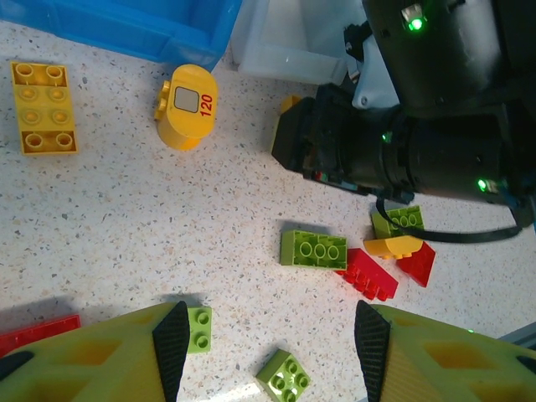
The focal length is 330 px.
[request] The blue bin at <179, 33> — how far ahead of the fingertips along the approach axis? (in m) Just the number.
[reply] 0.193
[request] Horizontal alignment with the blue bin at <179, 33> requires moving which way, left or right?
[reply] left
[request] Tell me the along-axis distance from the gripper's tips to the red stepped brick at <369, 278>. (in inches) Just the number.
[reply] 7.1
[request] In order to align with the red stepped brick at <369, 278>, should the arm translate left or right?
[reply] right
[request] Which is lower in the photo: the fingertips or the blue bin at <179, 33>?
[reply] the fingertips
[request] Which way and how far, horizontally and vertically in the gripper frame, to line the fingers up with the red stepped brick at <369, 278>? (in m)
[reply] right 0.094 / down 0.138
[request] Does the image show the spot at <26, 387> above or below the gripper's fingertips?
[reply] below
